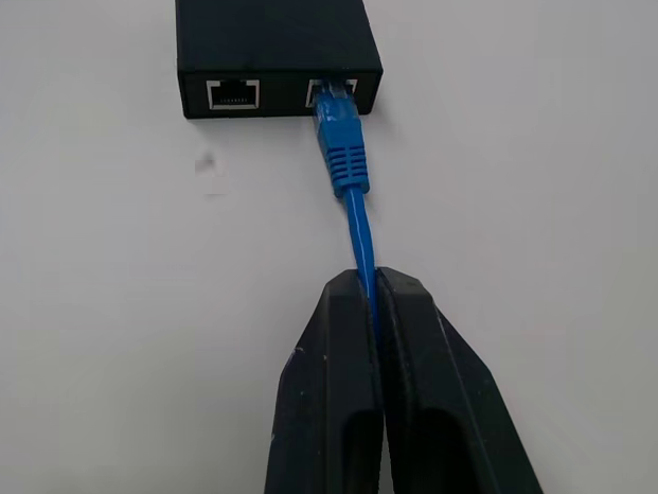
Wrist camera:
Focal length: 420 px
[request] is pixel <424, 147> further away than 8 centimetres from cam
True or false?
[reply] true
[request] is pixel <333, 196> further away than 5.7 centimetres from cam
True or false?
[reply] true
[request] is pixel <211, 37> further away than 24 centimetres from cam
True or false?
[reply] false
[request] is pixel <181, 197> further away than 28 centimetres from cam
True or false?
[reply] false
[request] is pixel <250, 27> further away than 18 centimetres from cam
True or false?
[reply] false
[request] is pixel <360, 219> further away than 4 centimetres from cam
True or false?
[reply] true
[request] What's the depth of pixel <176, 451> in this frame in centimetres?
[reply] 8.7
